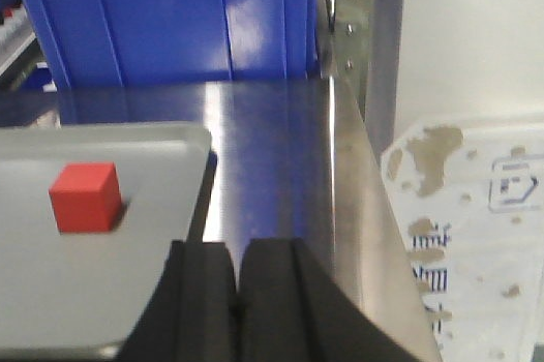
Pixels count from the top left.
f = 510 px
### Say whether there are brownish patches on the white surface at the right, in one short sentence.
Yes, the white surface at the right has brownish patches.

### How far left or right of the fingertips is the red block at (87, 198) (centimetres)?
9.7 cm to the left

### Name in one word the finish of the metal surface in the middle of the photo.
Shiny

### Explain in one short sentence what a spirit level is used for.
A spirit level is used to check whether a surface is level or upright.

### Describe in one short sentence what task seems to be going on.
A gripper seems to be about to pick up or has just put down an object on a tray.

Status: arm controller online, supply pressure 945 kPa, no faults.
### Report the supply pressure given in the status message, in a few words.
945 kPa

